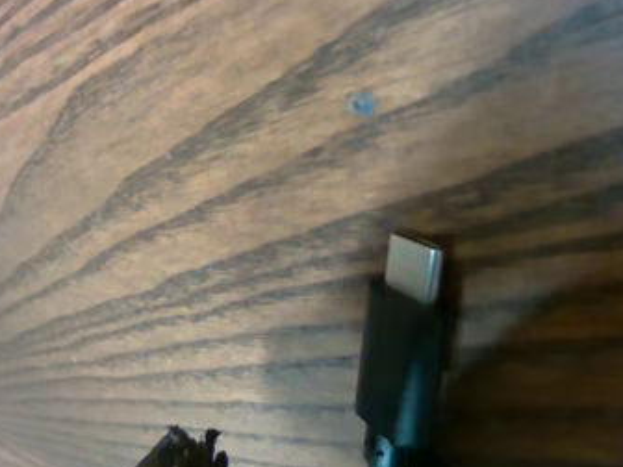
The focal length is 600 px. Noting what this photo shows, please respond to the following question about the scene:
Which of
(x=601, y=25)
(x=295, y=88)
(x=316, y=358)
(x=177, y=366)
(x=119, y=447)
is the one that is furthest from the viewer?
(x=119, y=447)

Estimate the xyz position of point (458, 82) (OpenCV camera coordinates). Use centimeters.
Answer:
(1.7, -1.7, 6.9)

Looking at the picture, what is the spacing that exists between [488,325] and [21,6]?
0.106 metres

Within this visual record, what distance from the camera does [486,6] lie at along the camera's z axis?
63 millimetres

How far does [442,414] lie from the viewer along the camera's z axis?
9.1 cm

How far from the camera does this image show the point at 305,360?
0.107 m

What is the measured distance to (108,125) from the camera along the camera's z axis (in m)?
0.115

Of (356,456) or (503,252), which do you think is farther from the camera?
(356,456)

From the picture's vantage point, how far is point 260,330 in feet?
0.367

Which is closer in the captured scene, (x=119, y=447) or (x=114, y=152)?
(x=114, y=152)

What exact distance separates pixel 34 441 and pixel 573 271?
23.7 centimetres

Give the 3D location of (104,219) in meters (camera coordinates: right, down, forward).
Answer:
(-0.045, -0.003, 0.131)

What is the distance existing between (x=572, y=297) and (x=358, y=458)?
56 millimetres

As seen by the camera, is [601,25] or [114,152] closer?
[601,25]

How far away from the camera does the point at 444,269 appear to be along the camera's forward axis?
8.0 cm

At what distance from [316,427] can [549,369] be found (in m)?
0.051

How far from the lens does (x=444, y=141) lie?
0.073 meters

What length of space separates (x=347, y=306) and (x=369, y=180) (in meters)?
0.023

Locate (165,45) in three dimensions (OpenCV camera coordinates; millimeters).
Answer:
(-23, -30, 96)

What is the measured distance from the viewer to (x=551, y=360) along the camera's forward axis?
0.075m

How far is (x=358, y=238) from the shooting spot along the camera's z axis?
8.7cm

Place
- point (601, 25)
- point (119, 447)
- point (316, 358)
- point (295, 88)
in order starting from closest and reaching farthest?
point (601, 25)
point (295, 88)
point (316, 358)
point (119, 447)
